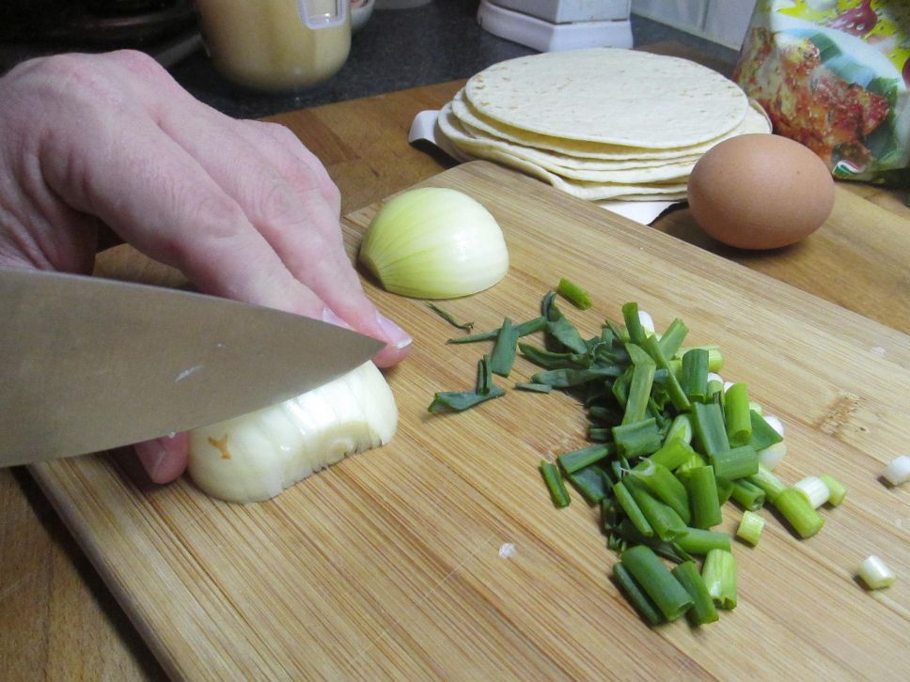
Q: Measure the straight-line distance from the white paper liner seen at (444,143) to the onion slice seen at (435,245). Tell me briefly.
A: My estimate is 12.6 cm.
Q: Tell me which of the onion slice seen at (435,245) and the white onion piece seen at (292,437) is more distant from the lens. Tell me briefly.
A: The onion slice, I'd say.
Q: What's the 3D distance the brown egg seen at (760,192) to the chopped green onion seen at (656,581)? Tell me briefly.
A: 18.8 cm or so.
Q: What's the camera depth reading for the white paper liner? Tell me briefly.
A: It's roughly 48.8 cm from the lens.
